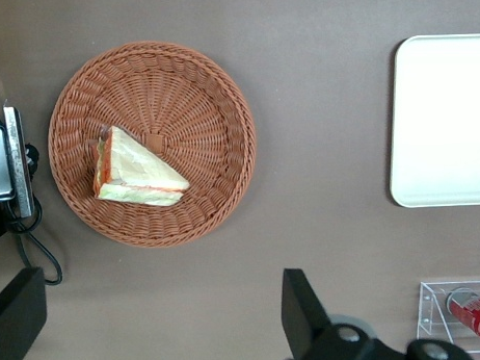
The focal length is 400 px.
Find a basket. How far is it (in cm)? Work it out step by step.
Pixel: (206, 94)
Endpoints: (48, 144), (255, 144)
Span in the image = 255 − 48 = 207 px
Actual span ≈ 29.0 cm
Depth = focal length × actual span ÷ span in the image = 400 × 29.0 ÷ 207 = 56.0 cm
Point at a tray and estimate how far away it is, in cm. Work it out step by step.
Pixel: (459, 119)
Endpoints: (458, 35), (458, 205)
Span in the image = 205 − 35 = 170 px
Actual span ≈ 26.4 cm
Depth = focal length × actual span ÷ span in the image = 400 × 26.4 ÷ 170 = 62.1 cm
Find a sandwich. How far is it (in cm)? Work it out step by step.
Pixel: (134, 171)
Endpoints: (98, 155), (164, 205)
Span in the image = √((164 − 98)² + (205 − 155)²) = 83 px
Actual span ≈ 12.0 cm
Depth = focal length × actual span ÷ span in the image = 400 × 12.0 ÷ 83 = 57.8 cm
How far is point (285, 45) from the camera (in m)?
0.603
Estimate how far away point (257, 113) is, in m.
0.618
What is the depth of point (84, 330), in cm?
66.8
